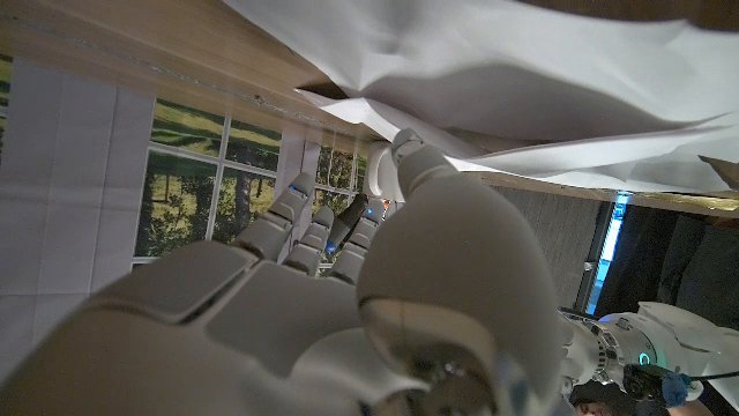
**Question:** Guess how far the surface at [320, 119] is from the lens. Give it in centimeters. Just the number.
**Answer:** 37.1

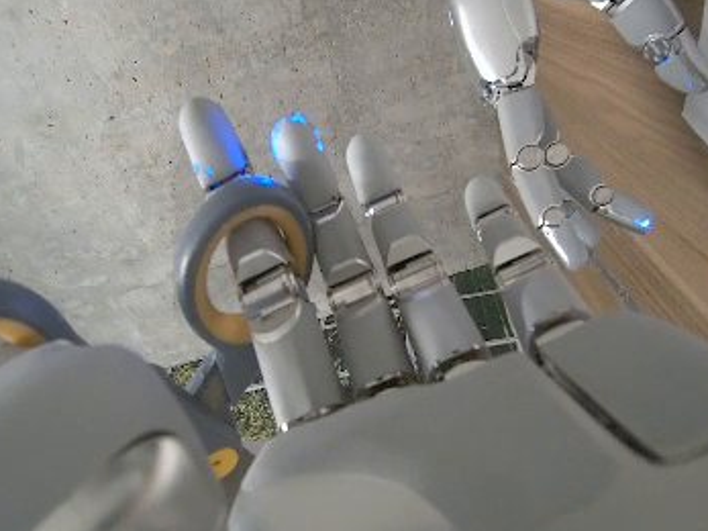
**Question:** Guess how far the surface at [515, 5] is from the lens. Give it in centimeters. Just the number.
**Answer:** 24.9

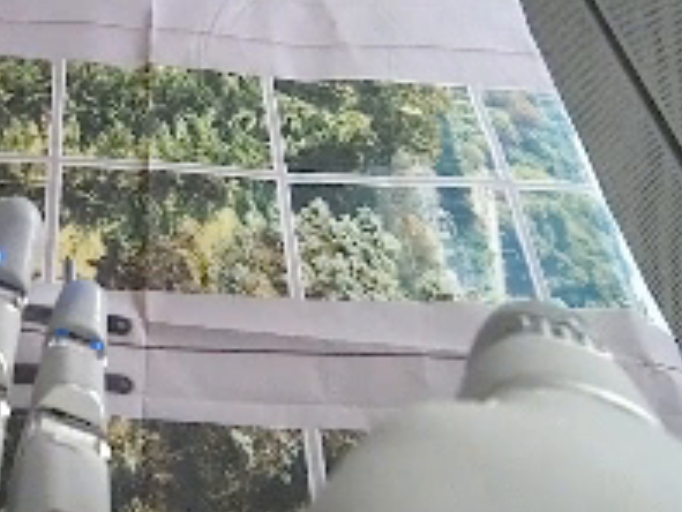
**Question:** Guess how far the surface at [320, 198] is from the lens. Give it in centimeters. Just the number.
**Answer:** 70.1

